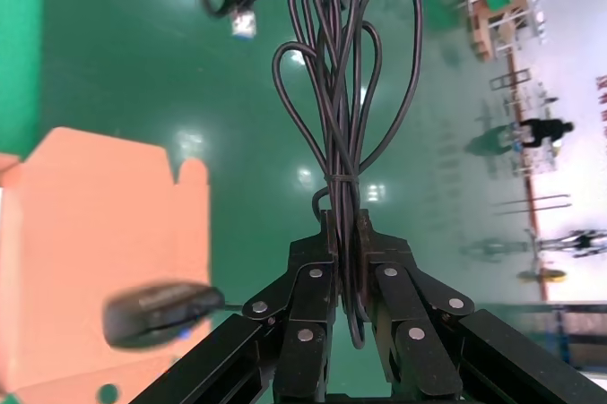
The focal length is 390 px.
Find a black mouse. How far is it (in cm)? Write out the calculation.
Pixel: (159, 313)
Endpoints: (164, 282), (175, 339)
Size in the image = sqrt((175 - 164)**2 + (339 - 282)**2) = 58 px
True size ~ 8.1 cm
Depth = focal length * true size / size in the image = 390 * 8.1 / 58 = 54.5 cm
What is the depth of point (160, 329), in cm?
53.1
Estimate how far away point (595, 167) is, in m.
4.06
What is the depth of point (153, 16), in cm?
61.2
